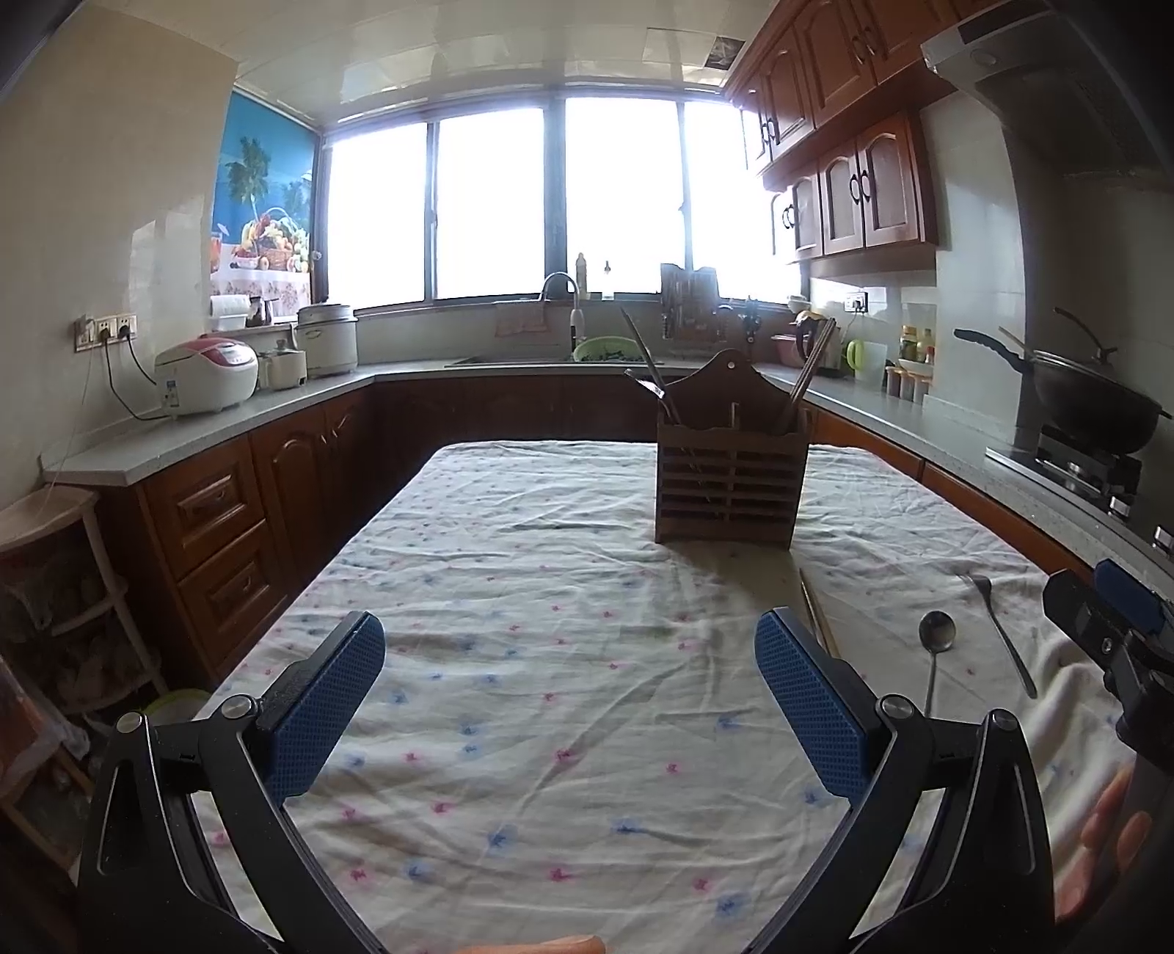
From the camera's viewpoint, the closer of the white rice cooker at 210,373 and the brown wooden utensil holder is the brown wooden utensil holder.
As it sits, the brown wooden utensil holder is 102 mm tall.
